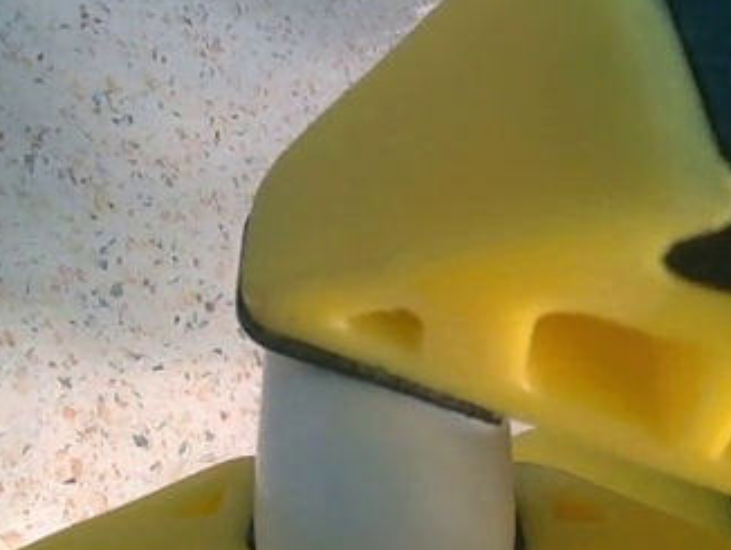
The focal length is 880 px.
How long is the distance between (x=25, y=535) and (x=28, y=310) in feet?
0.149

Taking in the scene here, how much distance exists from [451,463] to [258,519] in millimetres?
16

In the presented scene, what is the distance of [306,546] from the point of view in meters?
0.065

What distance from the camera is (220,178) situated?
24.6cm

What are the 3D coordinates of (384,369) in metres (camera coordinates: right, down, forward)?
(0.001, 0.007, 0.065)

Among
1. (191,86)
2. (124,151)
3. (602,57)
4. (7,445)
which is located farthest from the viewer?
(191,86)

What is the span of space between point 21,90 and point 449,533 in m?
0.171

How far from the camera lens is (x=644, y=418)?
0.058 m

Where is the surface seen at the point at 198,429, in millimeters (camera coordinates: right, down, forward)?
(-41, 38, 220)

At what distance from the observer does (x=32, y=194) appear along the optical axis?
0.642 feet

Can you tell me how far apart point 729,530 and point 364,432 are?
0.081 meters

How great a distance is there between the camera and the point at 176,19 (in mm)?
244

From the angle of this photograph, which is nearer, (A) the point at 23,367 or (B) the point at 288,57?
(A) the point at 23,367

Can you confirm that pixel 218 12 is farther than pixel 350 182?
Yes

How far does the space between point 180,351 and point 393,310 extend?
16.7 cm

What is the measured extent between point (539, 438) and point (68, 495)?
108 millimetres

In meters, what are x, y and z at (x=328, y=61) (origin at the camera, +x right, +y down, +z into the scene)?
(-0.013, -0.074, 0.299)

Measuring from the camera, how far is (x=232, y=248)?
0.243 meters

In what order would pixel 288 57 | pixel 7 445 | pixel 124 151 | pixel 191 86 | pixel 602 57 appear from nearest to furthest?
1. pixel 602 57
2. pixel 7 445
3. pixel 124 151
4. pixel 191 86
5. pixel 288 57

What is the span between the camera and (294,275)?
6.3 centimetres

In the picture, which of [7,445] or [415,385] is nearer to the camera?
[415,385]

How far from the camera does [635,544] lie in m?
0.073

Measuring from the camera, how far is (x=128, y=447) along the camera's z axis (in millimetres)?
203
